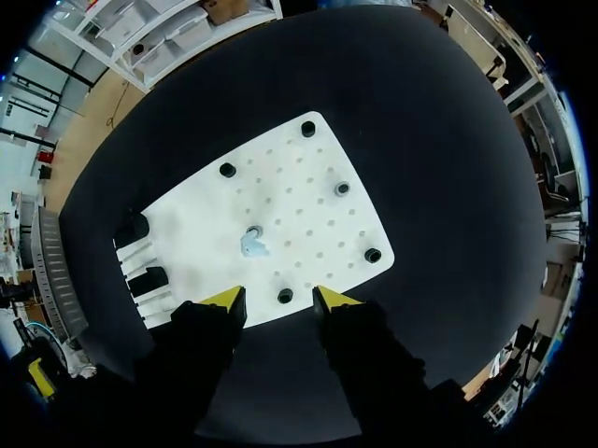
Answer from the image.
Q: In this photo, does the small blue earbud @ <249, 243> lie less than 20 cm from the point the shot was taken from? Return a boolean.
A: true
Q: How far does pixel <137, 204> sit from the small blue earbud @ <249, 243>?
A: 171 mm
